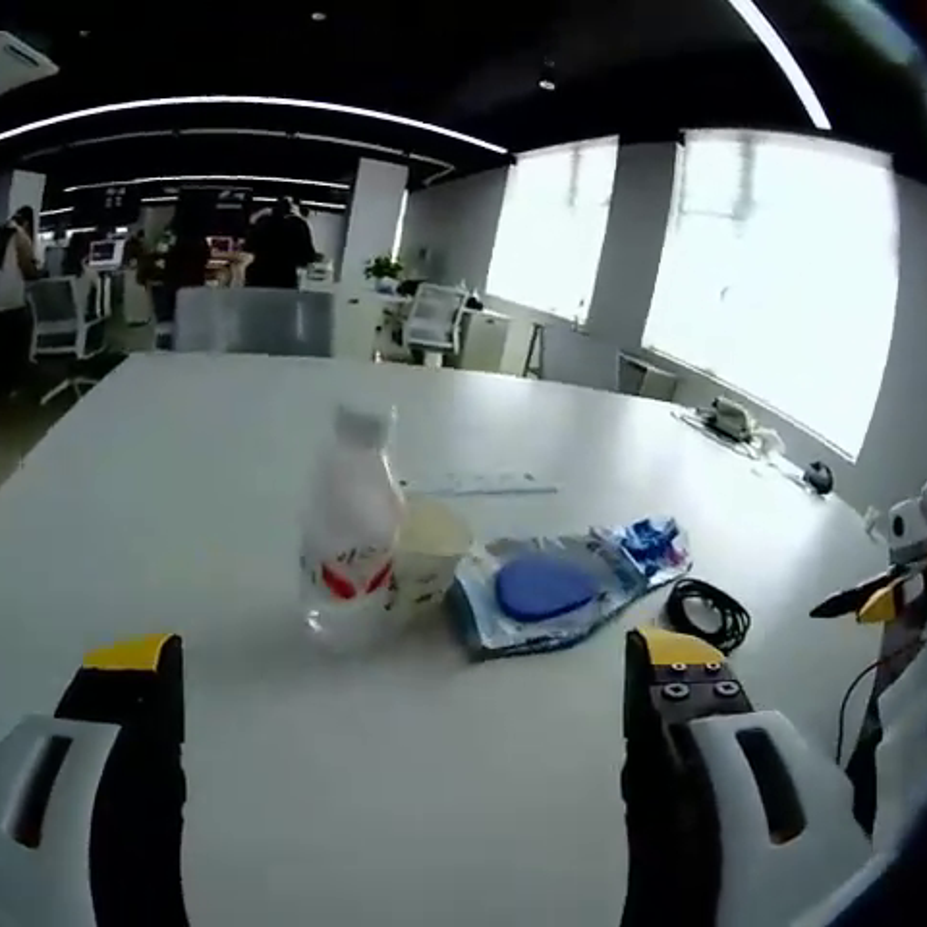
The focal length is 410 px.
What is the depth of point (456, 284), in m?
4.88
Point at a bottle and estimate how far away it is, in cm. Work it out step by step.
Location: (356, 506)
Edges: (303, 524), (397, 531)
Span in the image = √((397 − 303)² + (531 − 524)²) = 94 px
True span ≈ 5.7 cm
Distance = focal length × true span / span in the image = 410 × 5.7 / 94 = 24.9 cm
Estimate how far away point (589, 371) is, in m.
1.50
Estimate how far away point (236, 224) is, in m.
2.58
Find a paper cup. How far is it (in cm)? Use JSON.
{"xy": [433, 541], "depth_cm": 28.0}
